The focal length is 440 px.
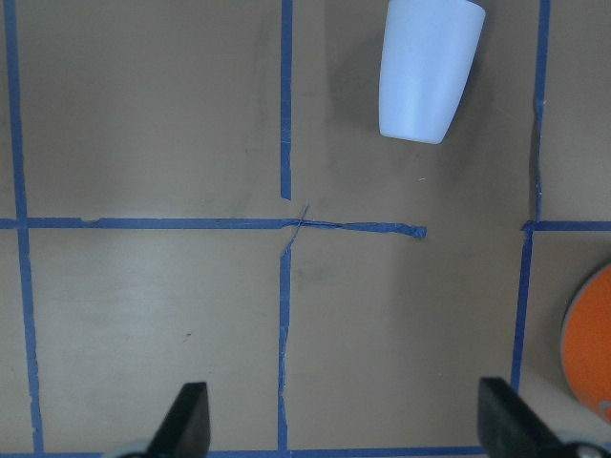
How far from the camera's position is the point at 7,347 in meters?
0.426

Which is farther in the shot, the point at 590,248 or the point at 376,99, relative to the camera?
the point at 590,248

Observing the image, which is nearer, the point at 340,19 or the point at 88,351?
the point at 340,19

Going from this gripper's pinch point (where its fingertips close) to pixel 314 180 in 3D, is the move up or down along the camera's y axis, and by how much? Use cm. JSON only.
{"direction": "up", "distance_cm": 10.4}

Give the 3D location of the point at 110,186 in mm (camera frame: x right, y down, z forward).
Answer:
(-180, -40, 405)

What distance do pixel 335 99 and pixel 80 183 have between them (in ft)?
0.802

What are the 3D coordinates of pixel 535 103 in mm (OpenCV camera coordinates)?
(212, -118, 410)

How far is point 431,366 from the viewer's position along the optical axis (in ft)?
1.475

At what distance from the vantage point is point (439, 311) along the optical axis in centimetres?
44.0

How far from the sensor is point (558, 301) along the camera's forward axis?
1.457 feet

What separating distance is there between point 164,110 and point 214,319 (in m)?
0.200

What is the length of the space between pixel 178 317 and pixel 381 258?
20.5 cm

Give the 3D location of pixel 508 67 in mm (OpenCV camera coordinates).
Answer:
(184, -149, 404)

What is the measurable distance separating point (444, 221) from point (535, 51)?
0.573ft

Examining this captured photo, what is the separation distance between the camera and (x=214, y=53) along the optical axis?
0.391 m

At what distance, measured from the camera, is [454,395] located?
1.496ft

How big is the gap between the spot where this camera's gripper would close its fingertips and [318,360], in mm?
291

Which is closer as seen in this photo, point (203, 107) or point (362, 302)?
point (203, 107)

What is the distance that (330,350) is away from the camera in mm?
441

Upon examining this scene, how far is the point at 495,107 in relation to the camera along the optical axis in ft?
1.344

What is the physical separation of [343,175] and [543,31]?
223 millimetres

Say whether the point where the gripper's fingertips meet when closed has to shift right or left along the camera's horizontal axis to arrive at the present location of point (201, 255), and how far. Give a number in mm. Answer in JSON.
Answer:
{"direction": "left", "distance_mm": 111}

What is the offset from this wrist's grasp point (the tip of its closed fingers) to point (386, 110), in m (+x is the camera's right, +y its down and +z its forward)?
(0.052, -0.156, 0.200)

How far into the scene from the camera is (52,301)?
1.378ft

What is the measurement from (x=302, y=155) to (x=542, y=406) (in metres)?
0.363
